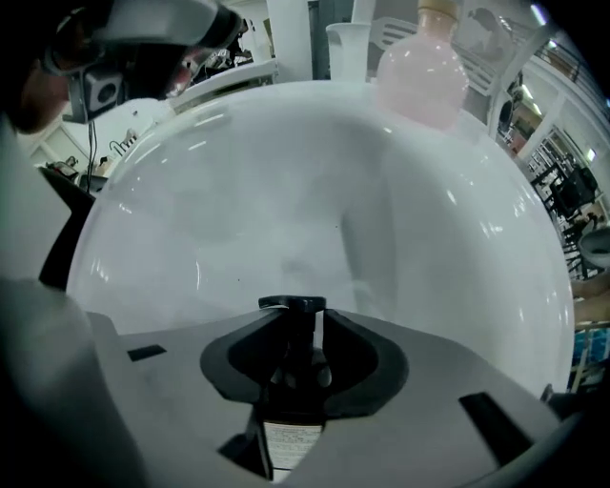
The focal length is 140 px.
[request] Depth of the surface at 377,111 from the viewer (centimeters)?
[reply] about 12.9 cm
